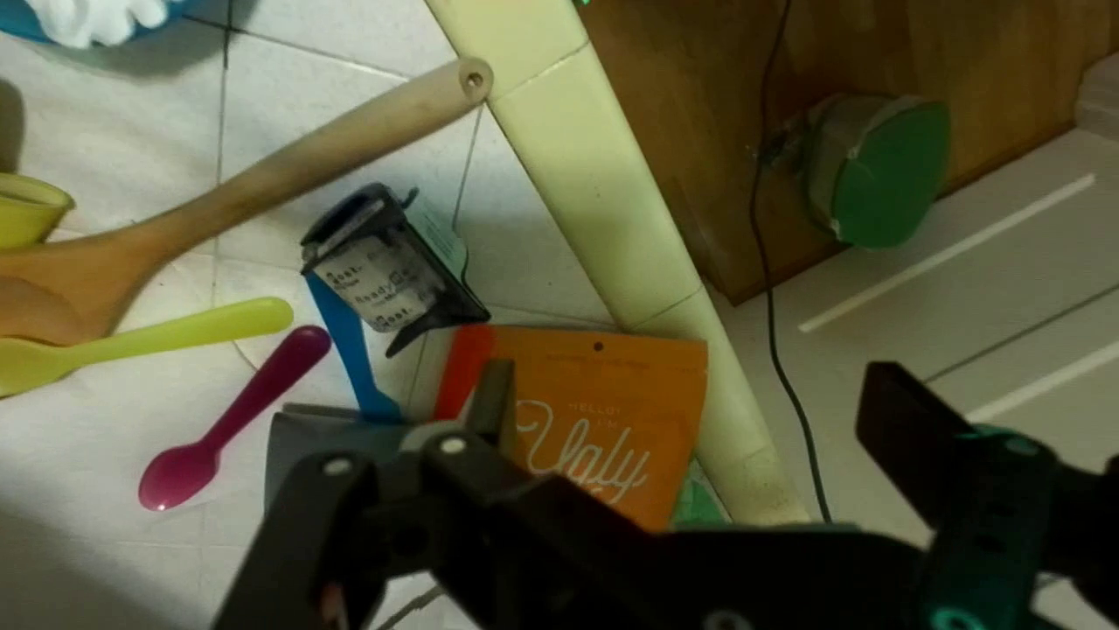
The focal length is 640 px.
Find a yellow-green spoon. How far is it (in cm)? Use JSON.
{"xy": [37, 364], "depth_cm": 30.5}
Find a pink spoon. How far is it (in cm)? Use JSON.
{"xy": [180, 471], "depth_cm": 36.3}
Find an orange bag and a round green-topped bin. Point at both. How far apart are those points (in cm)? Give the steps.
Orange bag: pixel (612, 388), depth ≈ 37.6 cm
Round green-topped bin: pixel (876, 163), depth ≈ 108.7 cm
Gap in the image plane ≈ 58.3 cm
Depth gap = 108.7 − 37.6 = 71.1 cm
Distance = √(gap in the image plane² + depth gap²) = √(58.3² + 71.1²) = 91.9 cm
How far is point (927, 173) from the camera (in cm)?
111.5
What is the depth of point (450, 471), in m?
0.108
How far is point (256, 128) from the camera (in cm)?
28.4
